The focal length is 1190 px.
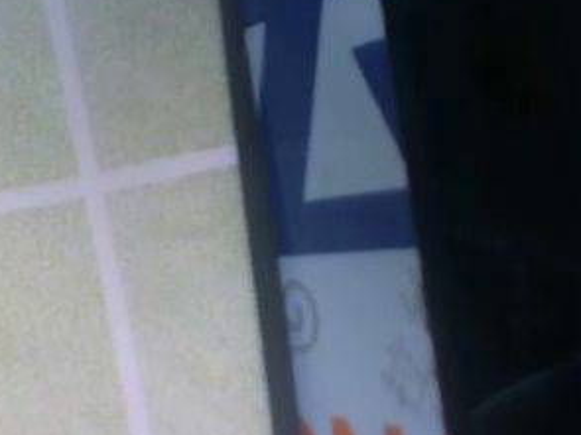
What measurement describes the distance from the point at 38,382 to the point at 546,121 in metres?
0.08

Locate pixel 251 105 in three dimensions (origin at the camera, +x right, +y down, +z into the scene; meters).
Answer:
(-0.006, -0.016, 0.171)

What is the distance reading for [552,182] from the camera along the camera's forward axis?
0.17 m

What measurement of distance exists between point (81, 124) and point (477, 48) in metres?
0.06

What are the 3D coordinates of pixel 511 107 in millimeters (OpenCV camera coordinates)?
(32, -16, 172)

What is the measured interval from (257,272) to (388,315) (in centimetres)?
2.8

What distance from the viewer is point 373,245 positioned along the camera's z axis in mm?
150

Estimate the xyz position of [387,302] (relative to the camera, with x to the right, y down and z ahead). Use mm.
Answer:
(12, 11, 149)

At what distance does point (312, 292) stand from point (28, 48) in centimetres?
5.0

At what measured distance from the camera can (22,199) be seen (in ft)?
0.51

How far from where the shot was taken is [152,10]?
6.52 inches

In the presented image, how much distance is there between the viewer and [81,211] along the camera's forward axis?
6.26 inches

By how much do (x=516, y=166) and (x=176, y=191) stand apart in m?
0.05

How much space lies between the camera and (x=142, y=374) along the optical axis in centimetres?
16.2

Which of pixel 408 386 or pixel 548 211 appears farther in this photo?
pixel 548 211

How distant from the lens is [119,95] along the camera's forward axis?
6.39 inches

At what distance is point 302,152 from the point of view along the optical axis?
0.16 metres

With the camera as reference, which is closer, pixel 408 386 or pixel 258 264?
pixel 408 386

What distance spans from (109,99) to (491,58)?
0.180ft

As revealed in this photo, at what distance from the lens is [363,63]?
147 mm
